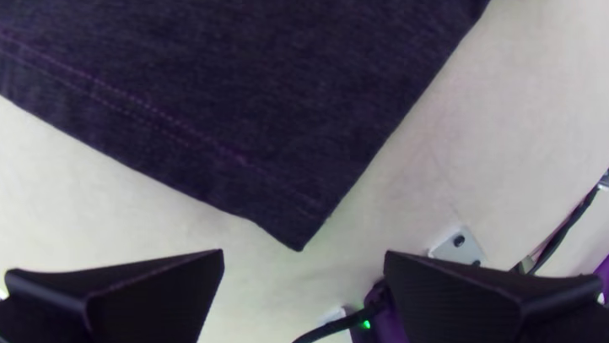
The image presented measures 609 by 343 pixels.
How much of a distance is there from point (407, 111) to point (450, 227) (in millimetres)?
79

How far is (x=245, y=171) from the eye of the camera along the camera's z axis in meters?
0.110

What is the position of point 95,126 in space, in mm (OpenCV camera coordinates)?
(-80, -18, 90)

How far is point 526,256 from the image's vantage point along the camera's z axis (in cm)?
18.6

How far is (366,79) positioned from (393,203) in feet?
0.197

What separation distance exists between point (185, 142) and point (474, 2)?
12.0 centimetres

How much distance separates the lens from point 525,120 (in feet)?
0.369

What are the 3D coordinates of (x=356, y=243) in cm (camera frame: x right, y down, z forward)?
(2.6, 3.6, 14.0)

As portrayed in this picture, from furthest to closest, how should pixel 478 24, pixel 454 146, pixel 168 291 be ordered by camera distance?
1. pixel 454 146
2. pixel 478 24
3. pixel 168 291

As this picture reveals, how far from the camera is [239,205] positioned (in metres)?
0.118

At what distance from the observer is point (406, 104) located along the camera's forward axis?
10.2 centimetres

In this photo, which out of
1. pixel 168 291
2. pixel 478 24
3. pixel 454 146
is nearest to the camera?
pixel 168 291

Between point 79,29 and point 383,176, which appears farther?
point 383,176

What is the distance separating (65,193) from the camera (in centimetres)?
10.3

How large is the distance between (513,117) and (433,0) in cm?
7.0

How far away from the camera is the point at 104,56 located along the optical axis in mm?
76

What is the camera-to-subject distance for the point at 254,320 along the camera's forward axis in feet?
0.560

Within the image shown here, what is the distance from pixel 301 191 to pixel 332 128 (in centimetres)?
2.9

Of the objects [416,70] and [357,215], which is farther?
[357,215]

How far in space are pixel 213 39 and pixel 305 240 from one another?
9.2 cm

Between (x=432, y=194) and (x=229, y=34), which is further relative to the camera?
(x=432, y=194)

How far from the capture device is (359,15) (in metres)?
0.083

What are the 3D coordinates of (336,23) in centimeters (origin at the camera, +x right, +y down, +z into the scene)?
(1.0, -4.7, 8.4)
